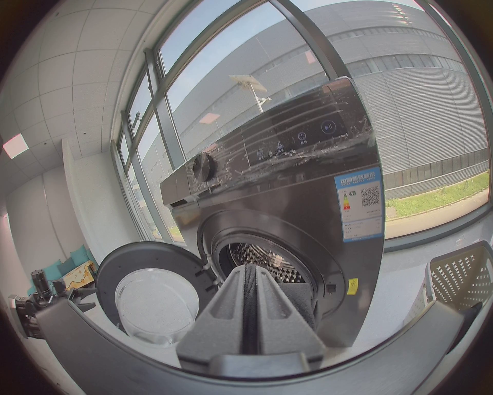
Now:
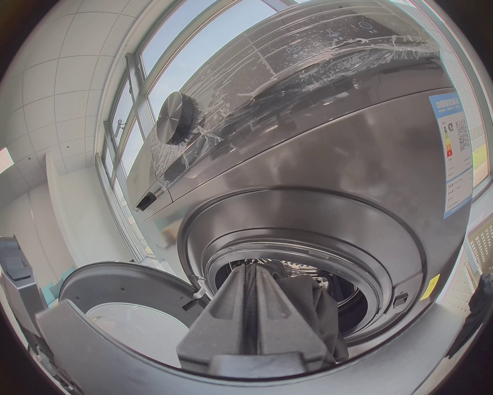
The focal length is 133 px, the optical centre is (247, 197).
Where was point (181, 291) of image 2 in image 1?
[195, 263]
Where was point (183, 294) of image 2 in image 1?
[197, 265]
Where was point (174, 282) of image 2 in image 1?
[191, 257]
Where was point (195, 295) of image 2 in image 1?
[204, 267]
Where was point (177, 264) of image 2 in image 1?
[194, 244]
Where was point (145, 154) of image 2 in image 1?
[181, 175]
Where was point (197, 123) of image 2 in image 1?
[216, 176]
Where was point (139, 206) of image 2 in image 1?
[171, 204]
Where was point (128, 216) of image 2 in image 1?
[139, 199]
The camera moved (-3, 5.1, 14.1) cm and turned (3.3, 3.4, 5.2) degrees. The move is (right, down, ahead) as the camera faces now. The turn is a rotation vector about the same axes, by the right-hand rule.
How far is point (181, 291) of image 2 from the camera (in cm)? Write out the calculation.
In image 1: (195, 263)
Lens distortion: too large to triangulate
Depth ≈ 23.6 cm
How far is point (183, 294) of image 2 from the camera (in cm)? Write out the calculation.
In image 1: (197, 265)
Lens distortion: too large to triangulate
Depth ≈ 23.6 cm
